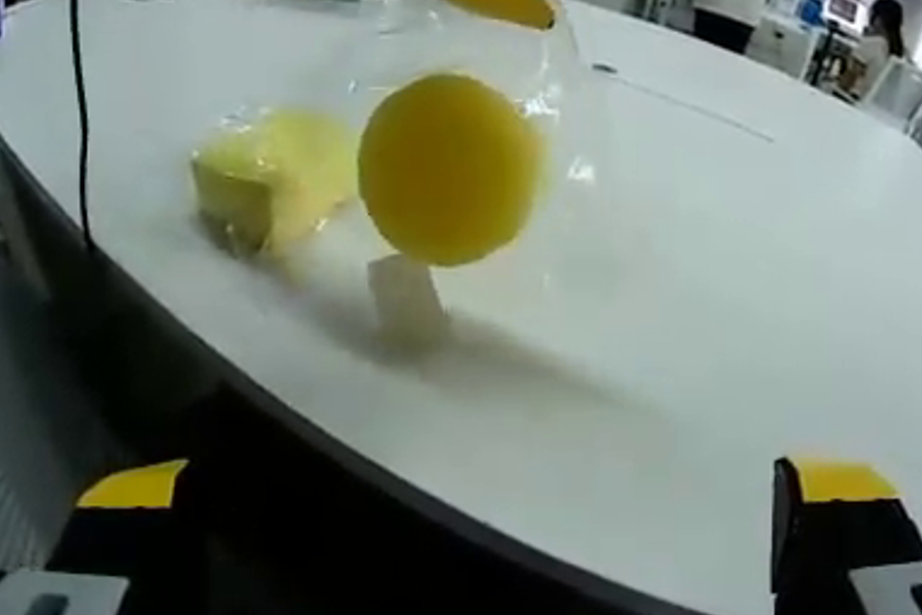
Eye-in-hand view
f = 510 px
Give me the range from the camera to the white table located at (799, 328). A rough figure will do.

279 millimeters

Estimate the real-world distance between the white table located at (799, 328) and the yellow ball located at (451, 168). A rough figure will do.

241 millimeters

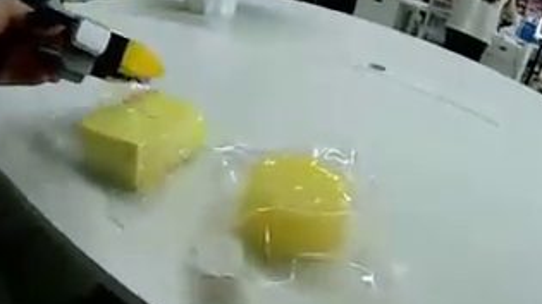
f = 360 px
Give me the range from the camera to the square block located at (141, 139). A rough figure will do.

243 millimeters

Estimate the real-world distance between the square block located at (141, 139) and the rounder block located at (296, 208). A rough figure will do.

126 millimeters

